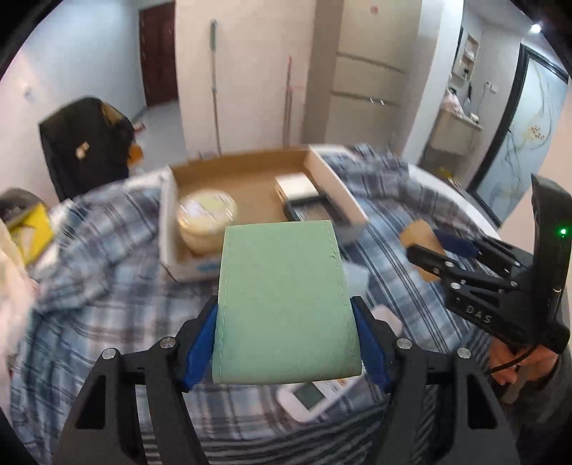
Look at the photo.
(1) What's the range from the camera to the spot at pixel <368, 115>? [meters] Number only.
Solution: 1.153
(2) What distance is there between the spot at pixel <461, 168> and the spot at pixel <139, 308>? [meters] Number only.
Solution: 2.991
(3) How far from the camera would you say the spot at pixel <170, 112> is? [meters] Number only.
Solution: 2.663
(4) Depth to the spot at pixel <363, 149>, please. [meters] Number only.
Solution: 0.444
(5) For the spot at pixel <215, 189> and the spot at pixel <461, 168>, whose distance to the camera is larger?
Solution: spot at pixel <461, 168>
